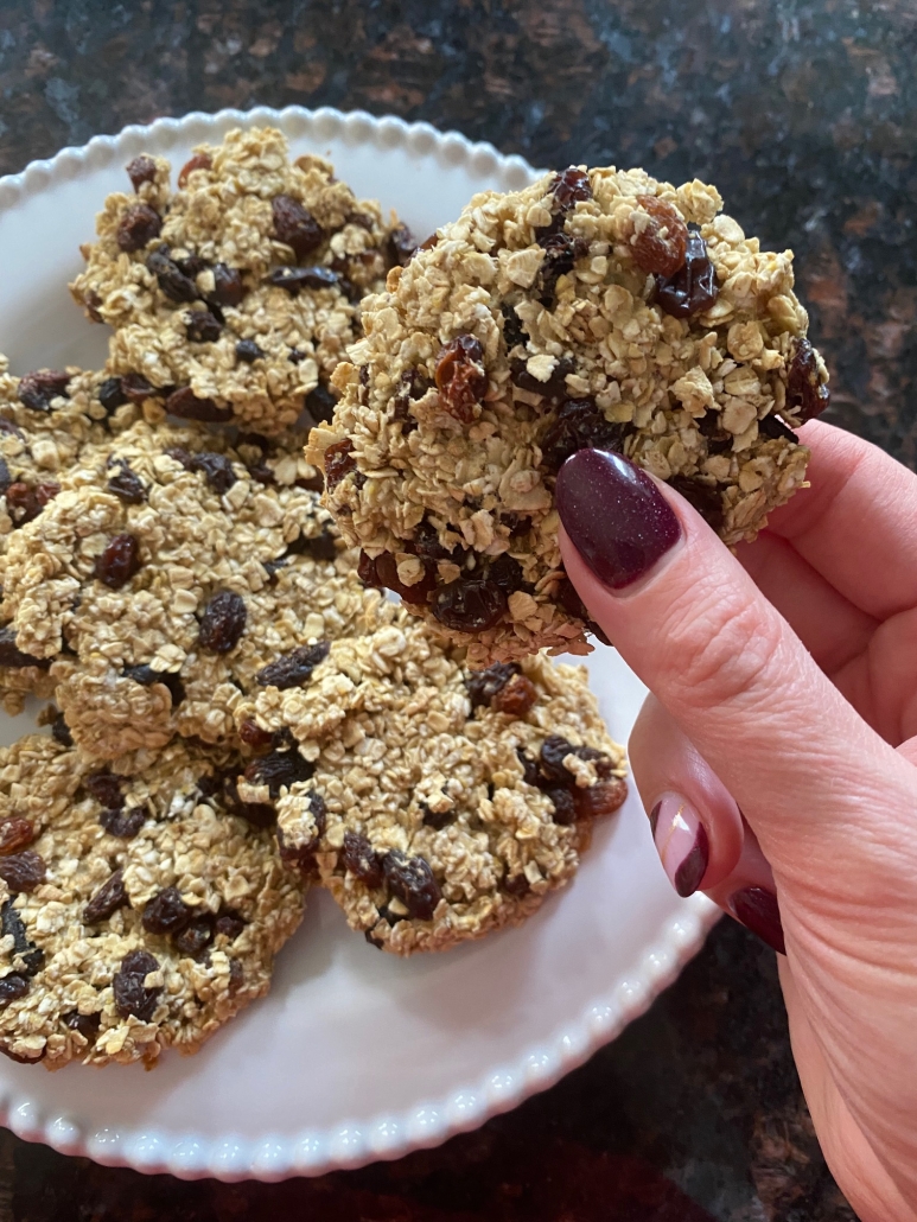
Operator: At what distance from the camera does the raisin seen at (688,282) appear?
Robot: approximately 170 mm
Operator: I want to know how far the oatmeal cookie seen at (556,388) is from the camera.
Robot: approximately 169 mm
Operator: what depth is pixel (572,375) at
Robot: approximately 169 mm
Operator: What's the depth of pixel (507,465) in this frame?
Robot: approximately 174 mm
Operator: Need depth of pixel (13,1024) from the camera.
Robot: approximately 228 mm
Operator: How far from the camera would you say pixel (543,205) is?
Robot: approximately 170 mm
